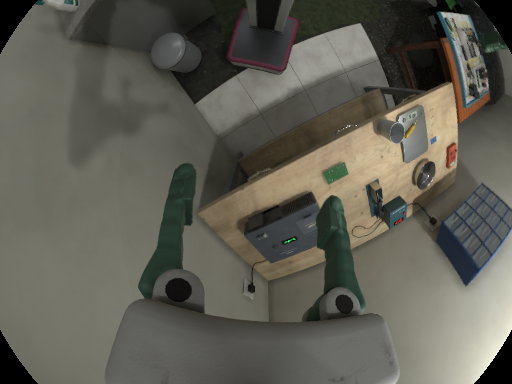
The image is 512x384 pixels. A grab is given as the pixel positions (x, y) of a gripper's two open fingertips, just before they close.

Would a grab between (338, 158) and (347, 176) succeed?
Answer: Yes

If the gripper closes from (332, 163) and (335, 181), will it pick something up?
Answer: Yes

